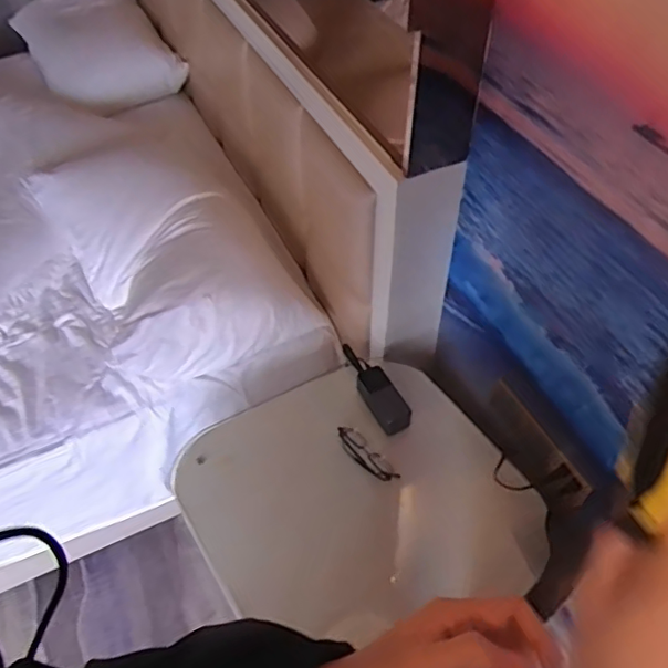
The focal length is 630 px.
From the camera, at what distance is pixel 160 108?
1865mm

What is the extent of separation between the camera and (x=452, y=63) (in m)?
0.892

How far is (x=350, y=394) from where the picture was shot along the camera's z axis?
3.983 feet

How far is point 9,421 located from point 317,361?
64.7cm

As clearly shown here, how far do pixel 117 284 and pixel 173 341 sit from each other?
29.5 cm

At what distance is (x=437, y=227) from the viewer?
1.074m

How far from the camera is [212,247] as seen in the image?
52.56 inches

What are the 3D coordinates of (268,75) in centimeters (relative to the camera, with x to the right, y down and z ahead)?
(-15.0, -59.0, 142.9)

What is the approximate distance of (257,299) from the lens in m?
1.283

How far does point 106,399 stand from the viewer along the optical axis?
1279 millimetres

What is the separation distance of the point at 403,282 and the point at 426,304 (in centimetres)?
6.5

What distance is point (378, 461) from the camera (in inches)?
44.31

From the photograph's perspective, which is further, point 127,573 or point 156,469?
point 127,573

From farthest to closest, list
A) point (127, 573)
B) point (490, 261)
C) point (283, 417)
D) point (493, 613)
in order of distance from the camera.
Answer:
point (127, 573) → point (283, 417) → point (490, 261) → point (493, 613)

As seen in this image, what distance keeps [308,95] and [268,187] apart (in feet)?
1.020

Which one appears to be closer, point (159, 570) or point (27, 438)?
point (27, 438)

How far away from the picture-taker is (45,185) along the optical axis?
152.3 centimetres

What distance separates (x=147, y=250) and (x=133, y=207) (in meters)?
0.194

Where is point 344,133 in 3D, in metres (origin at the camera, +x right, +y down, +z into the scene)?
(0.020, -0.381, 1.186)

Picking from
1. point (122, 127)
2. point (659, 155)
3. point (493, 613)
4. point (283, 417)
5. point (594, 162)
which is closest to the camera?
point (493, 613)

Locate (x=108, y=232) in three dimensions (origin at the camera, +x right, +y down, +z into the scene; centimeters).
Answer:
(-52.7, -23.7, 146.5)

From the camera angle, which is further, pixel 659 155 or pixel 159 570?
pixel 159 570

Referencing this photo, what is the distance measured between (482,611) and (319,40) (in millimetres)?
1858
